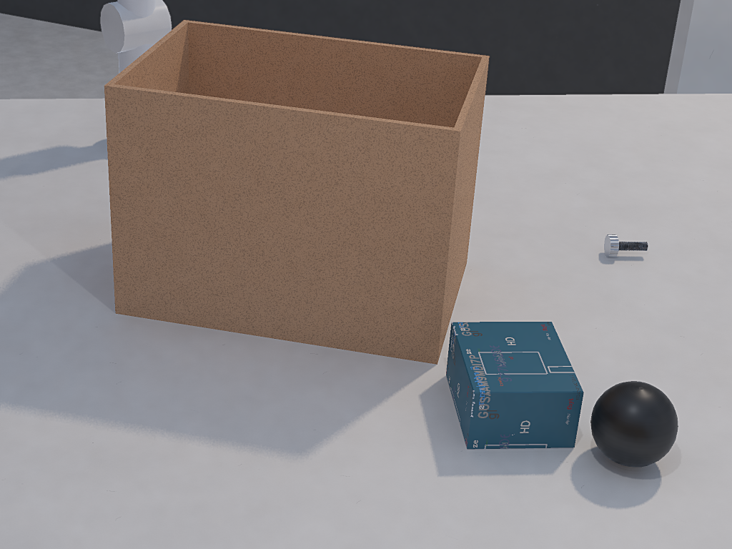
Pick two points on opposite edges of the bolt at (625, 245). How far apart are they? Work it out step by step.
Physical span: about 4.7 cm
Endpoints: (604, 245), (648, 245)
Span in pixels = 648 - 604 = 44 px
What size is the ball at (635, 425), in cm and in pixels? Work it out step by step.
Physical span: about 6.6 cm
Endpoints: (603, 393), (665, 455)
Span in pixels = sqrt((665 - 603)^2 + (455 - 393)^2) = 88 px
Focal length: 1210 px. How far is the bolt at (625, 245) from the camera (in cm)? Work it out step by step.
Depth = focal length * physical span / span in pixels = 1210 * 4.7 / 44 = 129.2 cm
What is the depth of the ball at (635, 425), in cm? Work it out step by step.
Depth = focal length * physical span / span in pixels = 1210 * 6.6 / 88 = 90.8 cm
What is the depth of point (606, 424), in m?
0.922
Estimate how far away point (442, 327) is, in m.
1.066
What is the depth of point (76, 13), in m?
4.136
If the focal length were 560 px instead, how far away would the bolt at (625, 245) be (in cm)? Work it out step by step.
Depth = focal length * physical span / span in pixels = 560 * 4.7 / 44 = 59.8 cm
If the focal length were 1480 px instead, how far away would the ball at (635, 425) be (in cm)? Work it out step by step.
Depth = focal length * physical span / span in pixels = 1480 * 6.6 / 88 = 111.0 cm
